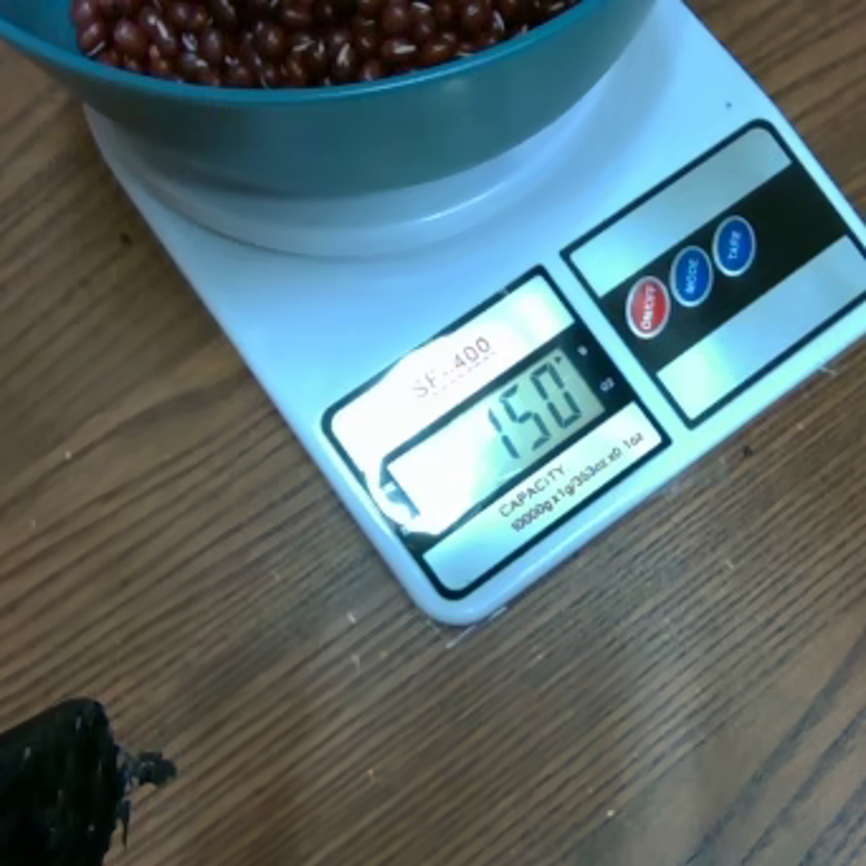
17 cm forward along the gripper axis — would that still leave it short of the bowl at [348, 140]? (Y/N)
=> N
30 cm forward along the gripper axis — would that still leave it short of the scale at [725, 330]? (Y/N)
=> N
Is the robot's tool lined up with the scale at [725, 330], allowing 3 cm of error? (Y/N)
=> N
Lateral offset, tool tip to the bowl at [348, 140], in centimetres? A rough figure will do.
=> Just about 3 cm left.
